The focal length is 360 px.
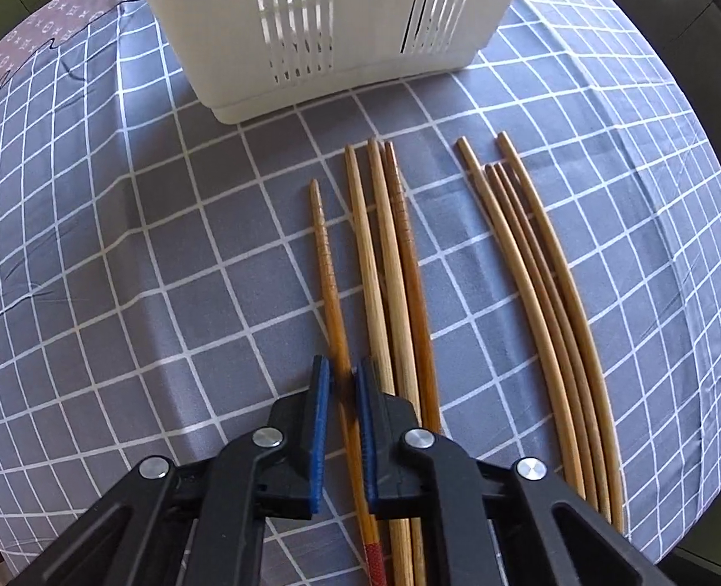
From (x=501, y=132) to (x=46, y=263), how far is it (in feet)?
0.742

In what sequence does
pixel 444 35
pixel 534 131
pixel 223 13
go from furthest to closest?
1. pixel 534 131
2. pixel 444 35
3. pixel 223 13

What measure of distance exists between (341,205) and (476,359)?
0.080m

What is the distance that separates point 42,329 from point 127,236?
0.218 feet

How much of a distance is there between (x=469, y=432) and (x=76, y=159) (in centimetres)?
22.3

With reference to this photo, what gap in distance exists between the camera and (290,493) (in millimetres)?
67

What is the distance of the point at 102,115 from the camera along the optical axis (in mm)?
136

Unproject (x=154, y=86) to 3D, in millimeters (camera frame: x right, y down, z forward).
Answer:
(-103, -104, 140)

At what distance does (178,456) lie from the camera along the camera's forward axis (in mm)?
121

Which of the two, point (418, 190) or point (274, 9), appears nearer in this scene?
point (274, 9)

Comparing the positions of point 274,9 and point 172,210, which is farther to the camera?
point 172,210

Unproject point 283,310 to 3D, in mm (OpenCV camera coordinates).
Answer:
(-29, 6, 132)

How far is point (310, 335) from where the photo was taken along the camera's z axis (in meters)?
0.132

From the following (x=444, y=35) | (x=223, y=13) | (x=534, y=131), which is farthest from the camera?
(x=534, y=131)

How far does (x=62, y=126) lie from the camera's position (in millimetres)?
134

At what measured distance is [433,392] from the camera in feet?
0.424

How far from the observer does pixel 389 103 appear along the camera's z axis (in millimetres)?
146

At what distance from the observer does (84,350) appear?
123 mm

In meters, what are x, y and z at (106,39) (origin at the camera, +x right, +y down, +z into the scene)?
(-0.158, -0.159, 0.142)

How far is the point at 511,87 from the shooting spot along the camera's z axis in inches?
6.06

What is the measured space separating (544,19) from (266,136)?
0.204 metres

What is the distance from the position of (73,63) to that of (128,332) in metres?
0.185

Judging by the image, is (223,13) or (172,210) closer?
(223,13)
